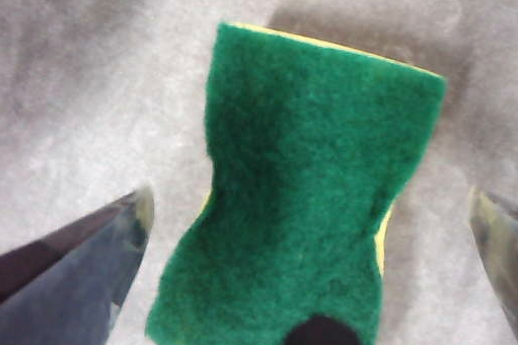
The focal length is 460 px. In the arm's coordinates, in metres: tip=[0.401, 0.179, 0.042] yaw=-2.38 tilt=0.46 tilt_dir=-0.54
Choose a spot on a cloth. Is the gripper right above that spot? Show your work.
Cloth: at (297, 205)
Going straight down, the gripper lands at: (313, 199)
Error right in the image: about -0.004 m
Error up in the image: about -0.001 m
Image right, in the arm's axes = (cos(yaw), sin(yaw)) = (cos(-2.38), sin(-2.38)) = (-0.724, -0.690)
Image up, in the arm's axes = (-sin(yaw), cos(yaw)) = (0.690, -0.724)
Move = error right * image right + error up * image up = -0.004 * (-0.724, -0.690) + (-0.001) * (0.690, -0.724) = (0.002, 0.003) m
Goal = tip + move = (0.401, 0.179) + (0.002, 0.003) = (0.403, 0.182) m
Distance to move = sqrt(0.002^2 + 0.003^2) = 0.004 m
Lined up (within 0.02 m)? 0.004 < 0.02, so yes
